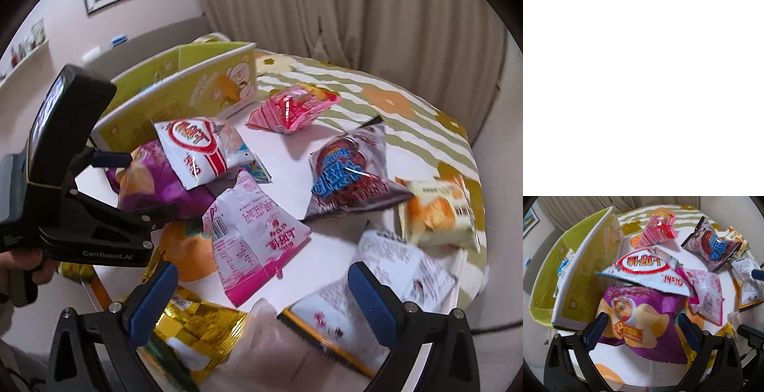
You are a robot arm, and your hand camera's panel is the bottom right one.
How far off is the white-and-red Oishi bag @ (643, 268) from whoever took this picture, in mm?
121 mm.
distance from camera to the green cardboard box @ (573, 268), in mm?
92 mm.
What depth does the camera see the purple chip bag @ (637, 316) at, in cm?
8.8 cm.
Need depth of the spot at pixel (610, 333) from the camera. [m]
0.097 m.
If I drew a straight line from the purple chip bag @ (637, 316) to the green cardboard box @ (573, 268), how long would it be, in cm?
10.0 cm.
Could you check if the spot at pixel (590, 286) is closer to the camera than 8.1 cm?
No.
